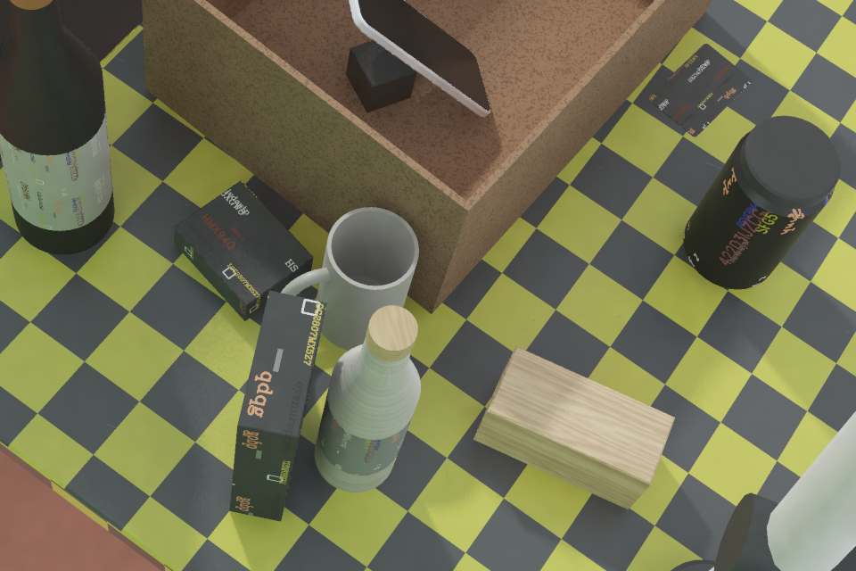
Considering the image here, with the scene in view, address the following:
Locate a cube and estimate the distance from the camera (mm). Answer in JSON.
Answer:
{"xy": [378, 76], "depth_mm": 1206}

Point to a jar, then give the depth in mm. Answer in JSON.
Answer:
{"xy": [761, 202], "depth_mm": 1100}

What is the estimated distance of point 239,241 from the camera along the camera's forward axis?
3.742ft

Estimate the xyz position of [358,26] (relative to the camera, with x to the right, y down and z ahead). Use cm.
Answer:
(-5.2, -19.6, 113.1)

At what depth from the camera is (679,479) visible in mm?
1140

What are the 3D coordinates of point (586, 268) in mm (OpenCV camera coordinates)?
(128, -13, 1207)

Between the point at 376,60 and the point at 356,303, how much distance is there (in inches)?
9.49

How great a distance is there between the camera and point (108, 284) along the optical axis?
1141mm

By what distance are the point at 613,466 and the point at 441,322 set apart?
0.610ft

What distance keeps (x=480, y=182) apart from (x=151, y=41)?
0.28 m

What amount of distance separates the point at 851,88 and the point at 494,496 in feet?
1.67

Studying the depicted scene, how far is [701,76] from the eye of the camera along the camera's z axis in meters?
1.31

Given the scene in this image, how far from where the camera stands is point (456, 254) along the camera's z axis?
1.09m

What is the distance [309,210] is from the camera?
117.9 centimetres

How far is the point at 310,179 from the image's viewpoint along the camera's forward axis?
1.14 metres

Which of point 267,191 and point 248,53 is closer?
point 248,53

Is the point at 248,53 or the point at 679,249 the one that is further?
the point at 679,249

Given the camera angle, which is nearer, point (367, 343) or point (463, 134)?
point (367, 343)

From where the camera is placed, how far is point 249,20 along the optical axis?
4.133 feet
